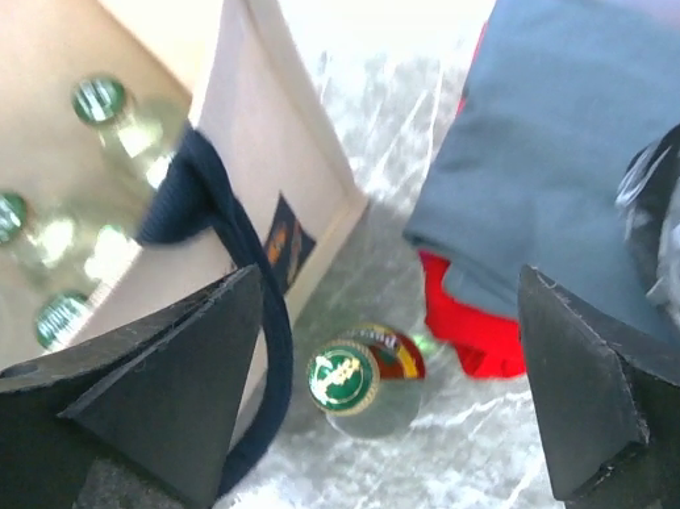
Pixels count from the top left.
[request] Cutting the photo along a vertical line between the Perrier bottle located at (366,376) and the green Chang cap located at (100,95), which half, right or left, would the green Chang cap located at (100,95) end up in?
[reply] left
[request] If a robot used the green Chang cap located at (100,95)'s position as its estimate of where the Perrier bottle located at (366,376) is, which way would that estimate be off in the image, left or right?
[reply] left
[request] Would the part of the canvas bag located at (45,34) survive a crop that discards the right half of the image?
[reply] yes
